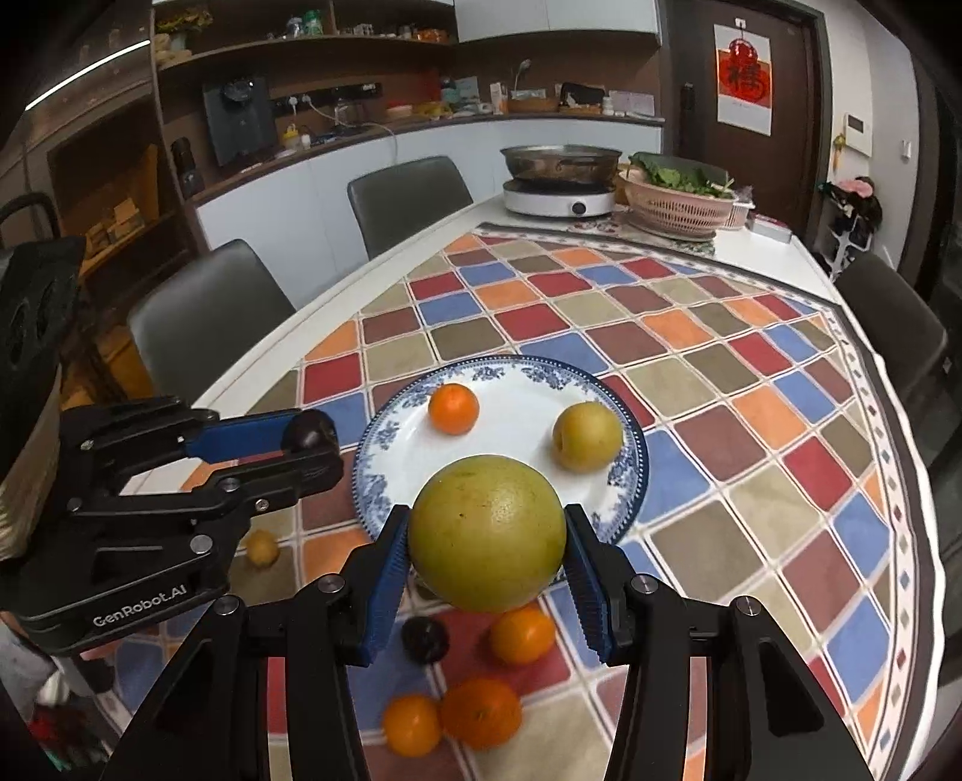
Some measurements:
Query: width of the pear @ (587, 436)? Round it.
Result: 5 cm
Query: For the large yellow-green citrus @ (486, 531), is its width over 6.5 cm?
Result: no
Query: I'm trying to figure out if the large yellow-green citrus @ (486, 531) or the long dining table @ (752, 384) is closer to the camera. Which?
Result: the large yellow-green citrus
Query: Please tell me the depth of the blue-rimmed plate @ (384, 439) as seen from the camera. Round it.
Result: 29 cm
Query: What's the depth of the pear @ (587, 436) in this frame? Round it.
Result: 23 cm
